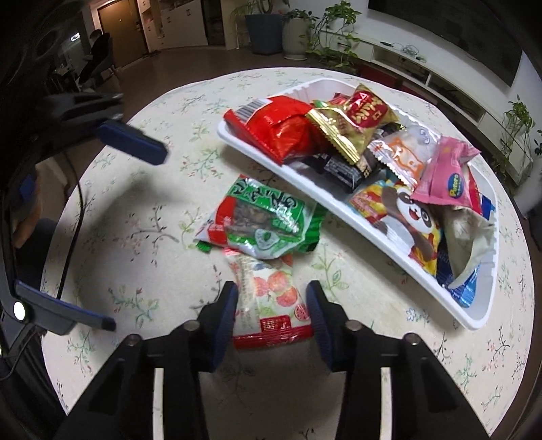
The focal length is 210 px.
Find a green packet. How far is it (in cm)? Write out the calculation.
Position in the image: (260, 220)
Edges: (215, 210), (315, 247)
Span in pixels = sqrt((315 - 215)^2 + (247 - 210)^2) = 107 px
True span: about 6.8 cm
Depth = focal length * true span / span in pixels = 210 * 6.8 / 107 = 13.3 cm
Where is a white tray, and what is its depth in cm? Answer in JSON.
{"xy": [315, 185], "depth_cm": 12.4}
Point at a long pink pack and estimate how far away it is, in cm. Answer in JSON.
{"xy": [446, 182], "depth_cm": 9.9}
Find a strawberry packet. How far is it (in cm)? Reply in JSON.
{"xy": [271, 315], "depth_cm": 11.3}
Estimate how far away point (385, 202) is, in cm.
11.4
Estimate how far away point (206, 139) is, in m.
0.192
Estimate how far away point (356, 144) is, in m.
0.131
